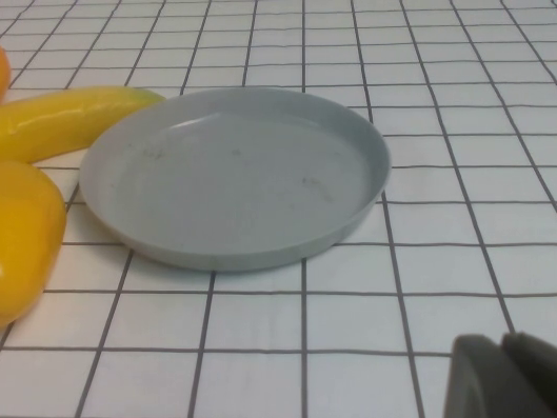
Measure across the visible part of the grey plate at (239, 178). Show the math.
Real size ≈ 18.8 cm
Edges: (80, 179), (386, 179)
Apparent size = 386 − 80 = 306 px
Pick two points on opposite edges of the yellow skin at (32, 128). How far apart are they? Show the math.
Real size ≈ 3.9 cm
Edges: (21, 100), (44, 158)
Apparent size = √((44 − 21)² + (158 − 100)²) = 62 px
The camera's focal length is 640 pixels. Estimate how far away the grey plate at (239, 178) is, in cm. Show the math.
Distance from the camera = focal length × real size ÷ apparent size = 640 × 18.8 ÷ 306 = 39.3 cm
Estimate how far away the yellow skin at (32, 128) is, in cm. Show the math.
Distance from the camera = focal length × real size ÷ apparent size = 640 × 3.9 ÷ 62 = 40.3 cm
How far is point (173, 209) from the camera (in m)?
0.39
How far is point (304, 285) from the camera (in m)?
0.34
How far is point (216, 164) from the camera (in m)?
0.43
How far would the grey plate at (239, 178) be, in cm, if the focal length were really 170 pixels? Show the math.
Distance from the camera = focal length × real size ÷ apparent size = 170 × 18.8 ÷ 306 = 10.4 cm
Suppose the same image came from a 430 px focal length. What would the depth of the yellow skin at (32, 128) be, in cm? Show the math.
Distance from the camera = focal length × real size ÷ apparent size = 430 × 3.9 ÷ 62 = 27.0 cm
